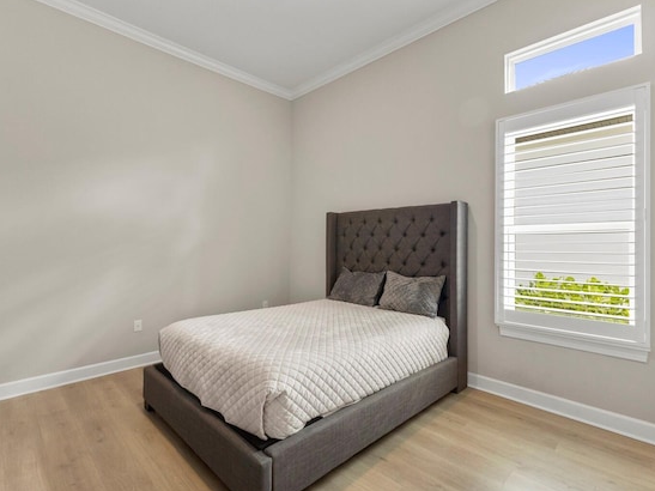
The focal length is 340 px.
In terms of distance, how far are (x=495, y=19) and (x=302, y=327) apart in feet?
8.80

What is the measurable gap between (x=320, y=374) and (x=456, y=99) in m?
2.41

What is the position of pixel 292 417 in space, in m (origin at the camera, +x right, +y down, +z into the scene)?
(-0.15, 0.73, 1.46)

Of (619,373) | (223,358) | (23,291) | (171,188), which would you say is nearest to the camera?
(223,358)

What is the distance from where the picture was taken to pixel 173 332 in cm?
222

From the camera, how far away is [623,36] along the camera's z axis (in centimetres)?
209

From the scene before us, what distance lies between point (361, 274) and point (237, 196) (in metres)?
1.68

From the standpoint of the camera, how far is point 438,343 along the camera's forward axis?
246cm

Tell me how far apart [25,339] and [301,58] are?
11.3 ft

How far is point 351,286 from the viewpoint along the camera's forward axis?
323cm

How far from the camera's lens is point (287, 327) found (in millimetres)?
2274

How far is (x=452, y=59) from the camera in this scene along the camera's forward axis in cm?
283

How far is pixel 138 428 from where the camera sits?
2.11 meters

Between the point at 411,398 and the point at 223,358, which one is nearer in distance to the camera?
the point at 223,358

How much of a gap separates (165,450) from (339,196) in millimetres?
2740

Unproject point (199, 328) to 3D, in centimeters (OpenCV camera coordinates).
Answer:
(-80, 52, 218)

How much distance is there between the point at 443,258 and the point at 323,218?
1.65m

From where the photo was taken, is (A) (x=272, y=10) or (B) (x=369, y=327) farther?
(A) (x=272, y=10)

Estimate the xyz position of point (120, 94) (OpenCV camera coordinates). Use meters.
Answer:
(-1.82, -1.34, 3.06)

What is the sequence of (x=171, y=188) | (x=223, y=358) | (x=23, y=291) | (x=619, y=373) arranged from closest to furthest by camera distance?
(x=223, y=358)
(x=619, y=373)
(x=23, y=291)
(x=171, y=188)

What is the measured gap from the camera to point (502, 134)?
8.19ft

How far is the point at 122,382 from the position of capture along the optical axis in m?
2.82
